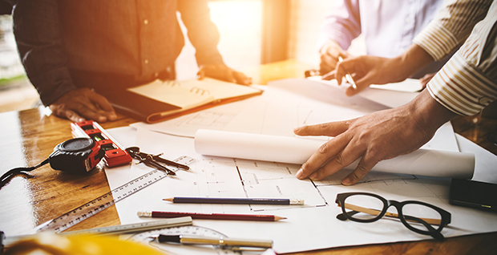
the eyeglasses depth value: 16.5 in
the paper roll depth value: 20.0 in
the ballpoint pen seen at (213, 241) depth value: 14.0 in
